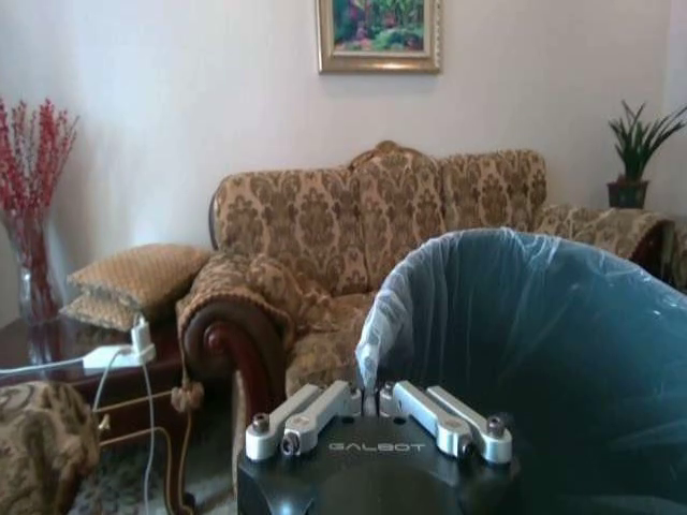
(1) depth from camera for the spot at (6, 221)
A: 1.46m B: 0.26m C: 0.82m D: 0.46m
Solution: A: 1.46m
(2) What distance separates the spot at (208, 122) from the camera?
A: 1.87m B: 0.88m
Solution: A: 1.87m
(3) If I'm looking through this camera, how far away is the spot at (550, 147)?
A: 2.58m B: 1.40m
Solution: A: 2.58m
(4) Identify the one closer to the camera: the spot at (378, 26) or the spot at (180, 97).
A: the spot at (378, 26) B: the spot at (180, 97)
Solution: B: the spot at (180, 97)
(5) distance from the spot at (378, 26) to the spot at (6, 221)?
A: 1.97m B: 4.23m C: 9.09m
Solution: A: 1.97m
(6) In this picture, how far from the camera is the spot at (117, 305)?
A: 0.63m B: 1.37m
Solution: B: 1.37m
